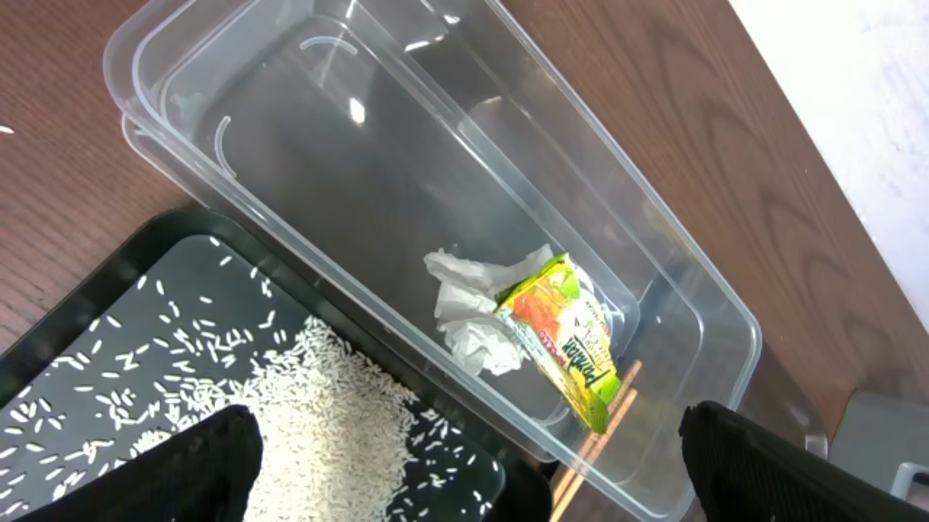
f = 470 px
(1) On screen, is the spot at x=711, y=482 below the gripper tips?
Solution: Yes.
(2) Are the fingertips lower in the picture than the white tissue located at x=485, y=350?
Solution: Yes.
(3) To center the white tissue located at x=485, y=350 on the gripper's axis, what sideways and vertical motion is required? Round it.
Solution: Right: 0.01 metres; down: 0.09 metres.
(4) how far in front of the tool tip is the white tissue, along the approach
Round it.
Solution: 0.15 metres.
